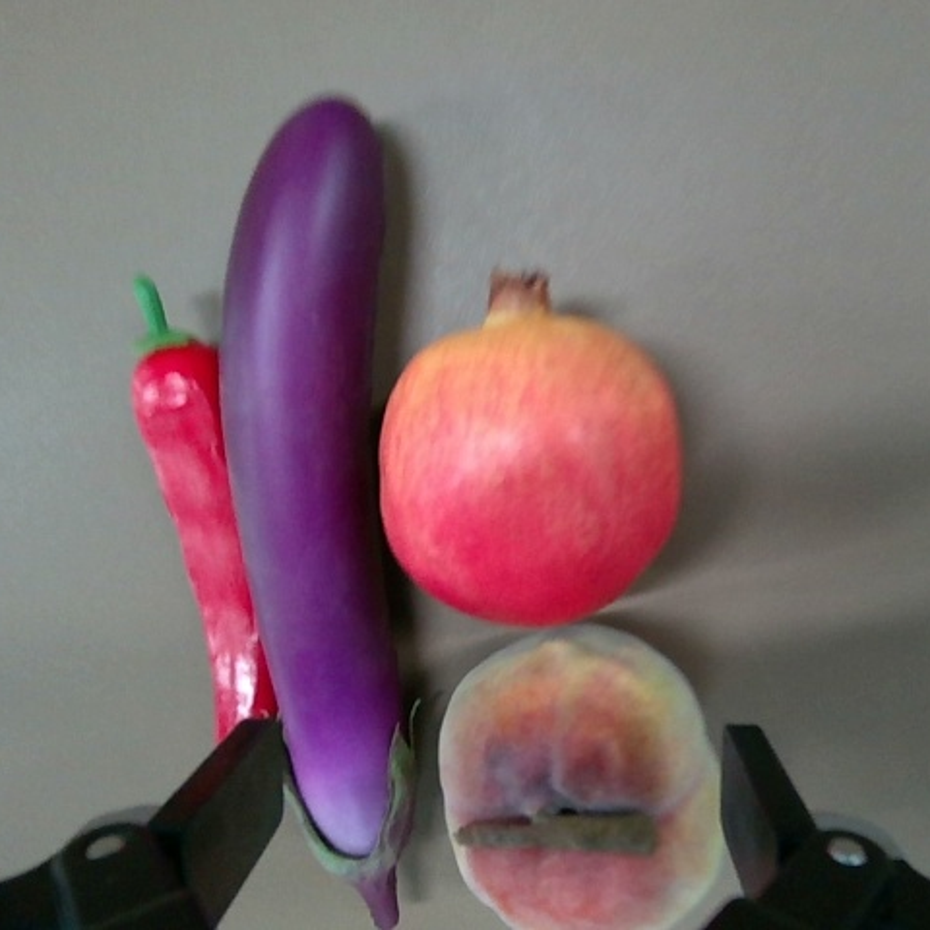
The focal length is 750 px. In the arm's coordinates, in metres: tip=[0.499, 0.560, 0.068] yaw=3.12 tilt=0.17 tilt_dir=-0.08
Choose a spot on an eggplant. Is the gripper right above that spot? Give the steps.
Eggplant: at (309, 237)
Where the gripper would land: (520, 714)
Error right in the picture ≈ -0.058 m
Error up in the picture ≈ 0.117 m
Picture right, in the arm's axes = (cos(yaw), sin(yaw)) = (cos(3.12), sin(3.12)) = (-1.000, 0.022)
Picture up, in the arm's axes = (-sin(yaw), cos(yaw)) = (-0.022, -1.000)
Move = error right × picture right + error up × picture up = -0.058 × (-1.000, 0.022) + 0.117 × (-0.022, -1.000) = (0.055, -0.118) m
Goal = tip + move = (0.499, 0.560) + (0.055, -0.118) = (0.554, 0.442) m
Length of the move = √(0.055² + (-0.118)²) = 0.130 m
Lined up (within 0.02 m)? 0.130 ≥ 0.02, so no
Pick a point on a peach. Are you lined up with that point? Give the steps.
Peach: at (580, 770)
Where the gripper would land: (520, 714)
Error right in the picture ≈ 0.014 m
Error up in the picture ≈ -0.011 m
Picture right, in the arm's axes = (cos(yaw), sin(yaw)) = (cos(3.12), sin(3.12)) = (-1.000, 0.022)
Picture up, in the arm's axes = (-sin(yaw), cos(yaw)) = (-0.022, -1.000)
Move = error right × picture right + error up × picture up = 0.014 × (-1.000, 0.022) + (-0.011) × (-0.022, -1.000) = (-0.014, 0.011) m
Goal = tip + move = (0.499, 0.560) + (-0.014, 0.011) = (0.485, 0.571) m
Length of the move = √((-0.014)² + 0.011²) = 0.018 m
Lined up (within 0.02 m)? 0.018 < 0.02, so yes
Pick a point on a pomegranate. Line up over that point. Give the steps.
Pomegranate: at (533, 436)
Where the gripper would land: (520, 714)
Error right in the picture ≈ 0.007 m
Error up in the picture ≈ 0.066 m
Picture right, in the arm's axes = (cos(yaw), sin(yaw)) = (cos(3.12), sin(3.12)) = (-1.000, 0.022)
Picture up, in the arm's axes = (-sin(yaw), cos(yaw)) = (-0.022, -1.000)
Move = error right × picture right + error up × picture up = 0.007 × (-1.000, 0.022) + 0.066 × (-0.022, -1.000) = (-0.008, -0.066) m
Goal = tip + move = (0.499, 0.560) + (-0.008, -0.066) = (0.491, 0.494) m
Length of the move = √((-0.008)² + (-0.066)²) = 0.066 m
Lined up to begin with (within 0.02 m)? 0.066 ≥ 0.02, so no
